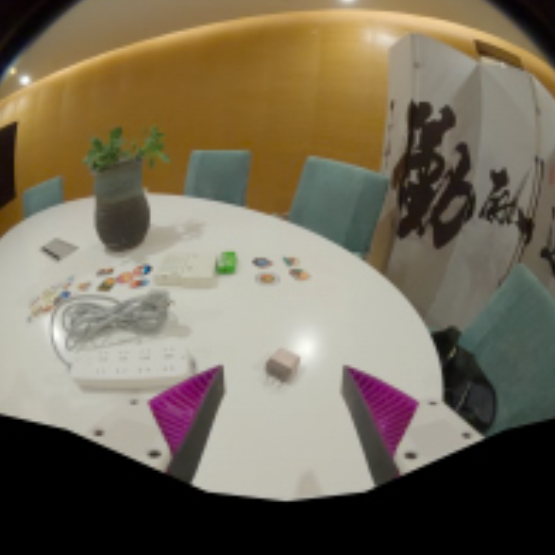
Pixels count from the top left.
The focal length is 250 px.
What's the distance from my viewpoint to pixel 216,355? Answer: 15.7 inches
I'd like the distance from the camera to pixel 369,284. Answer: 24.2 inches
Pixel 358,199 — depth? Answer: 41.9 inches
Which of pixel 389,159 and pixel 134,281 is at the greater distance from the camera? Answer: Pixel 389,159
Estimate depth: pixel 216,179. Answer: 58.7 inches
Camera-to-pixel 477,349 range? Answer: 20.5 inches
